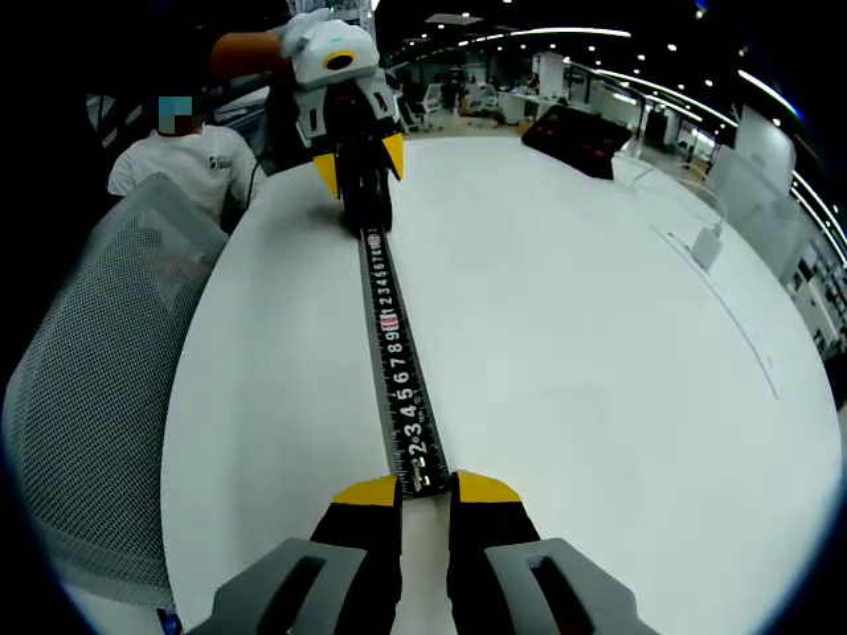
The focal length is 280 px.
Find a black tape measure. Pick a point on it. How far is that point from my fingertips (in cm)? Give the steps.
Where the fingertips would meet: pixel (434, 464), depth ≈ 12.5 cm
Black tape measure: pixel (421, 470), depth ≈ 11.7 cm
Ahead = object depth - fingertip depth = 11.7 - 12.5 = -0.8 cm
Right of the fingertips ≈ -0.6 cm
Down from the fingertips ≈ -0.1 cm
Straight-line distance = sqrt(ahead^2 + right^2 + down^2) = sqrt((-0.8)^2 + (-0.6)^2 + (-0.1)^2) = 1.0 cm
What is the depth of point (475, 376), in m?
0.158
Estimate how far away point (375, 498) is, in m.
0.081
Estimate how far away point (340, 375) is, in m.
0.166
